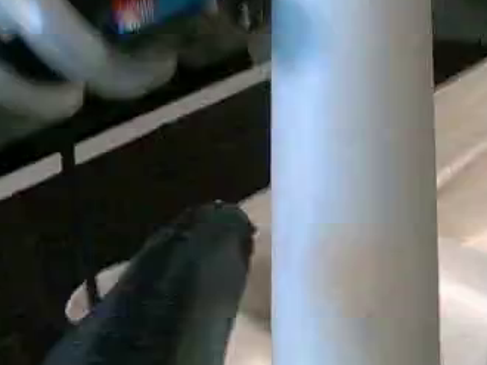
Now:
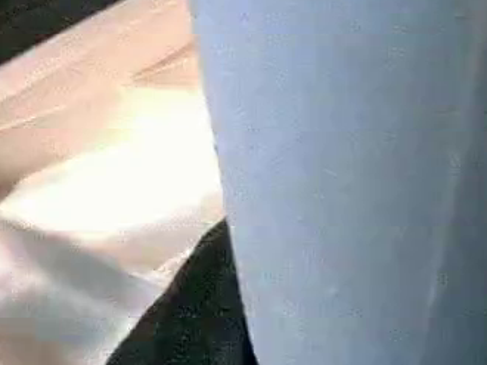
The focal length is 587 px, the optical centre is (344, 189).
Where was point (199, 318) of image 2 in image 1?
on the gripper
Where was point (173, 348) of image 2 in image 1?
on the gripper
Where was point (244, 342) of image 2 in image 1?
on the gripper
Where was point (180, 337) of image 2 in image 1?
on the gripper
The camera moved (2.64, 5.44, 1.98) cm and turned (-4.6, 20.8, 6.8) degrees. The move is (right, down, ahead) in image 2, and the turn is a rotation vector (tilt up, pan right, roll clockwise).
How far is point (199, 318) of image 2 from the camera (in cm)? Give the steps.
Same point in image 1: it moves with the camera, so can't triangulate
Depth ≈ 7.6 cm
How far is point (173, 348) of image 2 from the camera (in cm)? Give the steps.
Same point in image 1: it moves with the camera, so can't triangulate
Depth ≈ 7.2 cm
